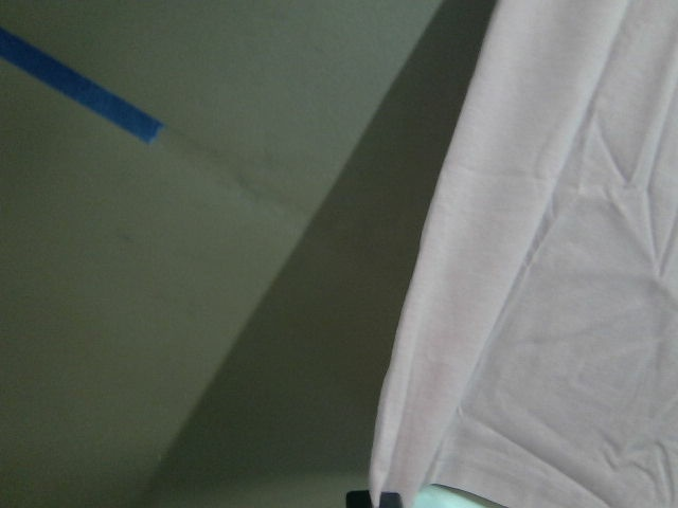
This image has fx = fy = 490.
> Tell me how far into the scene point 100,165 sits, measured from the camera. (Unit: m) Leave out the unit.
0.199
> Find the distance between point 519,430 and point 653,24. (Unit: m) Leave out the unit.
0.198
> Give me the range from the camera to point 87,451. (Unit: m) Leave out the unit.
0.223
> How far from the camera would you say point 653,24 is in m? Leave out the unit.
0.218
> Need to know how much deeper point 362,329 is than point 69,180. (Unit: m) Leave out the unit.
0.031
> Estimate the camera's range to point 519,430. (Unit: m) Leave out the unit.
0.244
